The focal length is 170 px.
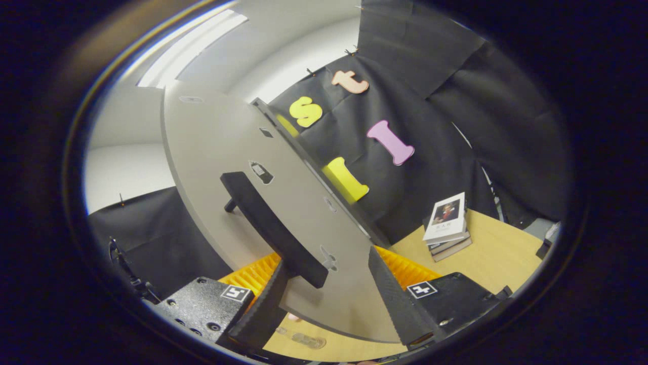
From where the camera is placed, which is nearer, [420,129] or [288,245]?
[288,245]

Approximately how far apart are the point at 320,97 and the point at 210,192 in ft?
3.10

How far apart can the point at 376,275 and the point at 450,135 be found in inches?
34.08

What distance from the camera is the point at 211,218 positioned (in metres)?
0.10

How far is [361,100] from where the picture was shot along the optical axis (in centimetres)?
76.1

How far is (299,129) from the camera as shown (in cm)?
89.3

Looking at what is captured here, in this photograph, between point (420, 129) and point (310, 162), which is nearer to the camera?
point (310, 162)

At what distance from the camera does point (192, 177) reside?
10.7 centimetres

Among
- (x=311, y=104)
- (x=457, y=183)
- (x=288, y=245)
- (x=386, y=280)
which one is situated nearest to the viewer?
(x=386, y=280)

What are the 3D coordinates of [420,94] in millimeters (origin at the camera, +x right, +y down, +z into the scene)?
(508, -564, 639)

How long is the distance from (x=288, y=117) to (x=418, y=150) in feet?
2.54

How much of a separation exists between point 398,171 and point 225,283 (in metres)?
0.79

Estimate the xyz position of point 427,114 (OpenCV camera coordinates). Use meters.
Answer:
(0.521, -0.423, 0.647)

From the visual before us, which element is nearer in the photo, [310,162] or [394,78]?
[310,162]

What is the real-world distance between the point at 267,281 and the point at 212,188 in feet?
0.33

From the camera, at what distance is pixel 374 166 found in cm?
76.3

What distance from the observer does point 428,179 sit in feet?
2.23

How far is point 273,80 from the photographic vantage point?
997 mm

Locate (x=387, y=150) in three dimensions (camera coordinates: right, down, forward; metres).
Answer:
(0.291, -0.195, 0.732)

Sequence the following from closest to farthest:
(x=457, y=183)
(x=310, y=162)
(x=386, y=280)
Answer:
(x=386, y=280) → (x=310, y=162) → (x=457, y=183)

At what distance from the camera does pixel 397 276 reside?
0.09 m

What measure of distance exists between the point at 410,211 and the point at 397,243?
0.604ft

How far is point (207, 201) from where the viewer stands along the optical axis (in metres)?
0.11
